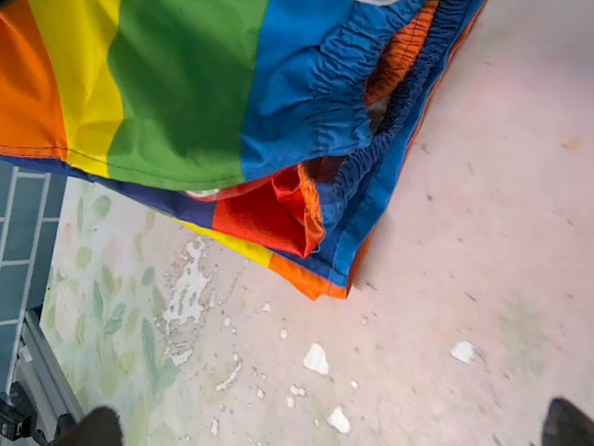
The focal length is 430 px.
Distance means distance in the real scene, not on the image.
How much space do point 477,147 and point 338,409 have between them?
0.167 metres

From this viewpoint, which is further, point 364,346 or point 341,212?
point 364,346

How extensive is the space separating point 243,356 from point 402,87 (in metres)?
0.224

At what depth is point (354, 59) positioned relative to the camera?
17.4 centimetres

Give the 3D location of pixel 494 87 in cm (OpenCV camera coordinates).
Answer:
(9.8, -6.3, 20.2)

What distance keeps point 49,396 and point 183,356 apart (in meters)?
0.328

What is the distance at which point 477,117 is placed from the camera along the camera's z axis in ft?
0.686

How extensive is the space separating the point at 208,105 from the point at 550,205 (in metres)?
0.159

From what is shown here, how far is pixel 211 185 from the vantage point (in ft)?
0.622

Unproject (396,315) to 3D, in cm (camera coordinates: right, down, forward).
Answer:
(5.6, 4.7, 24.3)

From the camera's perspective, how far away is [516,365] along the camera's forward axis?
0.653 ft

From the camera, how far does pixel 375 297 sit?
0.254 metres

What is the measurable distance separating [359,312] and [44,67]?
0.672ft

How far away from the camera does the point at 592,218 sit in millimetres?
176

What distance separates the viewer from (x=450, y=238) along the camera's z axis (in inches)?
8.67

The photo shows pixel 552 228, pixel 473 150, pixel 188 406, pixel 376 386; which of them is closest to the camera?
pixel 552 228

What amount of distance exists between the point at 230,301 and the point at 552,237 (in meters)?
0.237

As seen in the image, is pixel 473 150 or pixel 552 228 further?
pixel 473 150

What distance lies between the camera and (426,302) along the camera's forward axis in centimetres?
23.1

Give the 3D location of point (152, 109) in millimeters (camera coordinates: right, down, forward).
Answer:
(-64, -48, 192)

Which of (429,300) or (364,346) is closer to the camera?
(429,300)

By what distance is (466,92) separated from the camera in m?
0.212

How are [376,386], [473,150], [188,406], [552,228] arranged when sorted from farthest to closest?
[188,406] > [376,386] > [473,150] > [552,228]
